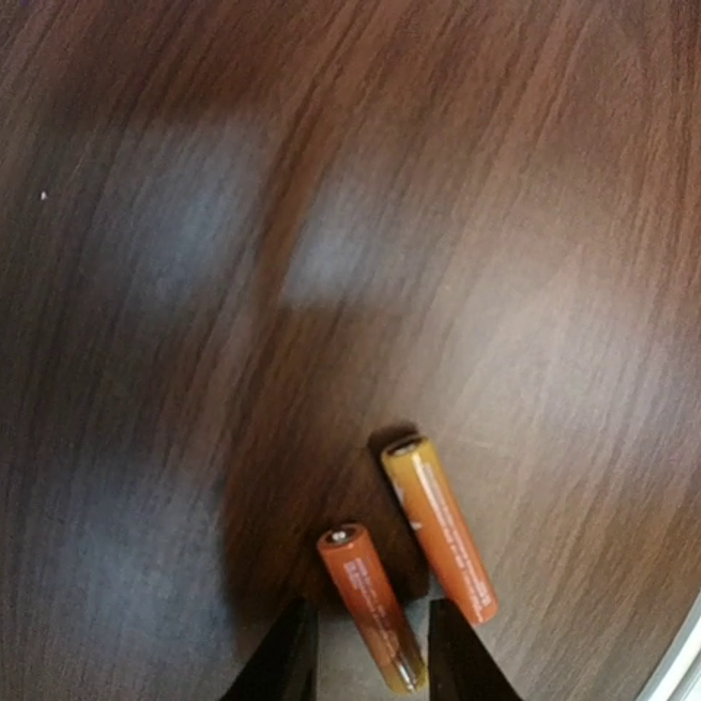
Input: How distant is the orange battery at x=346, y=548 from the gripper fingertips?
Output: I'd put it at 0.018 m.
